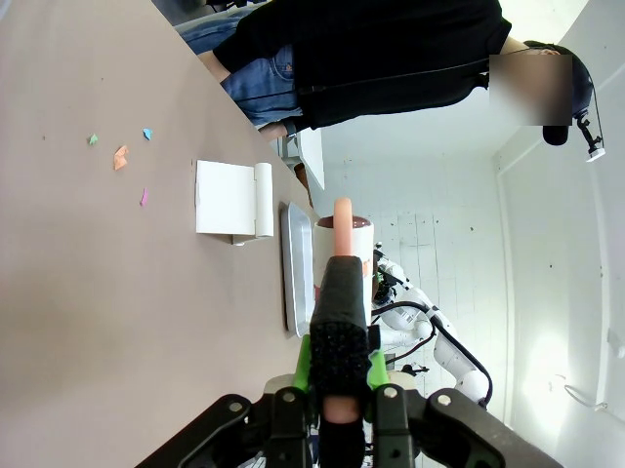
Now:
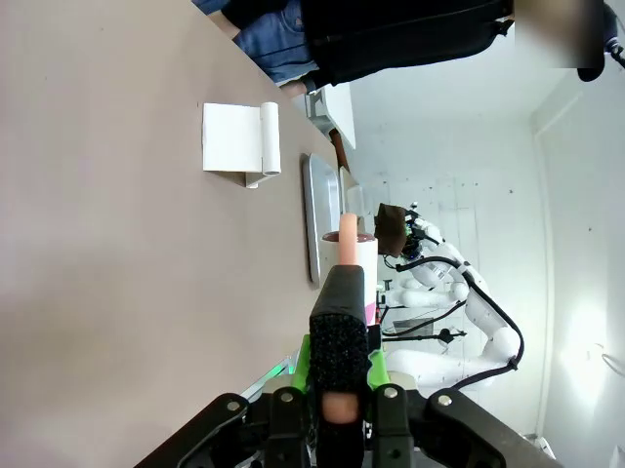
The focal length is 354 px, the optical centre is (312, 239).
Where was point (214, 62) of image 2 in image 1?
[207, 114]
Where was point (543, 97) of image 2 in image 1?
[507, 137]
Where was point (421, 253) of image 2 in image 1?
[391, 298]
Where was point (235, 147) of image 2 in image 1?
[229, 209]
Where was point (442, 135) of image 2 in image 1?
[406, 172]
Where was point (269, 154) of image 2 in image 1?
[262, 217]
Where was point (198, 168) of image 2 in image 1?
[190, 229]
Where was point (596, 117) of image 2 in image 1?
[560, 158]
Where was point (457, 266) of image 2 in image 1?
[425, 310]
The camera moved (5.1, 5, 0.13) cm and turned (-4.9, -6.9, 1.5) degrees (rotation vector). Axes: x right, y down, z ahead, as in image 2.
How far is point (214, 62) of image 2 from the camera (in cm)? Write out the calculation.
Match in image 1: (207, 114)
Lens distortion: too large to triangulate
Depth ≈ 50.1 cm
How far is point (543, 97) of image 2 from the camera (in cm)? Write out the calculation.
Match in image 1: (507, 137)
Lens distortion: too large to triangulate
Depth ≈ 294.2 cm
